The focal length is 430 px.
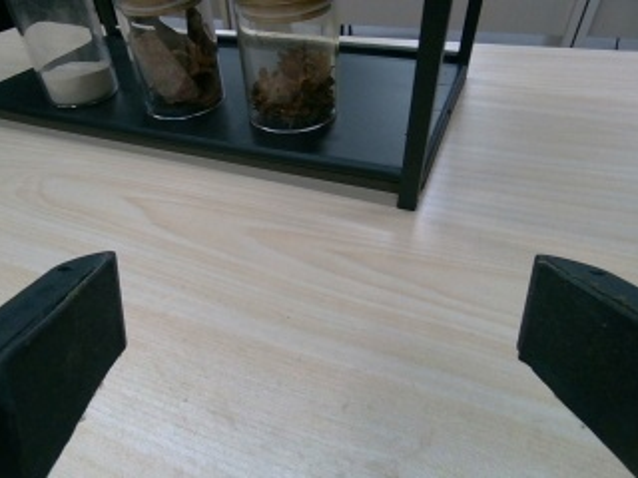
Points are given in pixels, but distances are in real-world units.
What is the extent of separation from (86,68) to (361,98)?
213mm

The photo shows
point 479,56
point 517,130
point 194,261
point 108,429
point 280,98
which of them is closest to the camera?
point 108,429

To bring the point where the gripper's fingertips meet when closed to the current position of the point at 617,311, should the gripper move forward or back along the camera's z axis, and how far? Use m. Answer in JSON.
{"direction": "back", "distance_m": 0.044}

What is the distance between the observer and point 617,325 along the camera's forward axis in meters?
0.07

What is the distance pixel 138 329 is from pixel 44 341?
13.3 cm

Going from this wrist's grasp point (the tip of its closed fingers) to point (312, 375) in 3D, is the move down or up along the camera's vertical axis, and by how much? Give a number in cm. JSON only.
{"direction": "down", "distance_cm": 4.6}

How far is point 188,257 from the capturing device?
8.45 inches

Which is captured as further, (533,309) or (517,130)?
(517,130)

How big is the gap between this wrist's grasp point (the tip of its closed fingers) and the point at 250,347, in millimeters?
77

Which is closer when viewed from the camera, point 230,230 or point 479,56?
point 230,230

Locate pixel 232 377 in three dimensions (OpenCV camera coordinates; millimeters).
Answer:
(-34, 53, 164)

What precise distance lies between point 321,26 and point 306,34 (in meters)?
0.01

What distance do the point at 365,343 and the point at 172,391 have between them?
0.255ft

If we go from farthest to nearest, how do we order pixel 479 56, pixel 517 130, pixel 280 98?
pixel 479 56
pixel 517 130
pixel 280 98

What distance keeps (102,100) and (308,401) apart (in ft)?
1.01

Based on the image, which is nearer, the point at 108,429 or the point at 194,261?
the point at 108,429

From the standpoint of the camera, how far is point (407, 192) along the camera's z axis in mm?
235

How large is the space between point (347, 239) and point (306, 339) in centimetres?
6.5

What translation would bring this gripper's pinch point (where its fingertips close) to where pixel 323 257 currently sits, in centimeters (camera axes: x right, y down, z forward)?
(0.4, 0.3, 10.2)

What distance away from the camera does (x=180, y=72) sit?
11.57 inches

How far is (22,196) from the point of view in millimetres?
258

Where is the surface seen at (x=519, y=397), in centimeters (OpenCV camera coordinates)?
(7.1, 5.6, 16.0)

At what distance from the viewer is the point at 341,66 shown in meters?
0.38

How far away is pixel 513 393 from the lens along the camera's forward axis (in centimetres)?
16.1

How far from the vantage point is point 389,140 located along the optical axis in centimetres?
27.7

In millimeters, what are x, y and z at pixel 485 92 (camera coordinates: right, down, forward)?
(132, -118, 360)

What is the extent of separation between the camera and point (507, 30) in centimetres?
146.7
